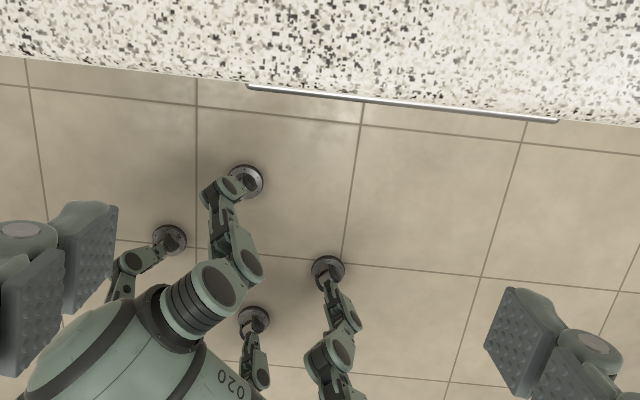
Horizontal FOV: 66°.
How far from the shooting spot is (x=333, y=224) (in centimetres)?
131.4

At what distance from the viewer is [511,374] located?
0.449 ft

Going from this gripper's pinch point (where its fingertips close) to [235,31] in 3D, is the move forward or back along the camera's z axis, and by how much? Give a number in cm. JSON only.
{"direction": "forward", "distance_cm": 14.8}

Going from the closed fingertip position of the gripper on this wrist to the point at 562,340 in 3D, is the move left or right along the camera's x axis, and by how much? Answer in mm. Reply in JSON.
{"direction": "right", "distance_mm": 64}

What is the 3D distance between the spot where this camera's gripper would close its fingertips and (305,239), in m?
1.190

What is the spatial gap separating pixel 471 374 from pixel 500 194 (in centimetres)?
62.1

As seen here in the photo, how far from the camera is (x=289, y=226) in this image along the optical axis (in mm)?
1318

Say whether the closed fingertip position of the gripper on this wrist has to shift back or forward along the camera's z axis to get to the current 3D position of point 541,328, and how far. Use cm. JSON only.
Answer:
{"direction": "back", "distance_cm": 2.0}

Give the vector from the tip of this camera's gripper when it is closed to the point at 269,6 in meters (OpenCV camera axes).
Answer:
(-0.027, -0.139, 0.142)

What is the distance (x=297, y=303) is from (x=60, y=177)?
72.4 cm

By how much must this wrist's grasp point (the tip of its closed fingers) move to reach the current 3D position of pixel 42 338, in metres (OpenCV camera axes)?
(-0.058, 0.006, -0.041)

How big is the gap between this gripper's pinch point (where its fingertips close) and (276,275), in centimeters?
125.9

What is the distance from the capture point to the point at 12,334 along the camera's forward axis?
9.7cm

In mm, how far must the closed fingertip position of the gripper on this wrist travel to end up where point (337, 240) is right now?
1191

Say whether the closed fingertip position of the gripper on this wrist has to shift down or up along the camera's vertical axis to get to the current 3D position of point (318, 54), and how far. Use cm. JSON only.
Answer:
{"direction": "up", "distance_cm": 11.3}

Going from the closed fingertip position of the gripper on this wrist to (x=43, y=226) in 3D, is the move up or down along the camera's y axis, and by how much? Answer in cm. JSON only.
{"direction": "up", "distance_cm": 1.8}

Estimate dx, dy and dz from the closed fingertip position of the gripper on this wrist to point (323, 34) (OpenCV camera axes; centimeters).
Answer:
(0.5, -12.4, 14.8)

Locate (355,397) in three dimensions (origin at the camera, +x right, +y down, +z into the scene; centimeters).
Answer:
(6.4, 35.7, 88.3)

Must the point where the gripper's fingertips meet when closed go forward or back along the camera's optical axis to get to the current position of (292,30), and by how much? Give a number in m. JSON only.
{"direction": "forward", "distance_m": 0.147}

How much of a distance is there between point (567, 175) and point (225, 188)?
2.811ft
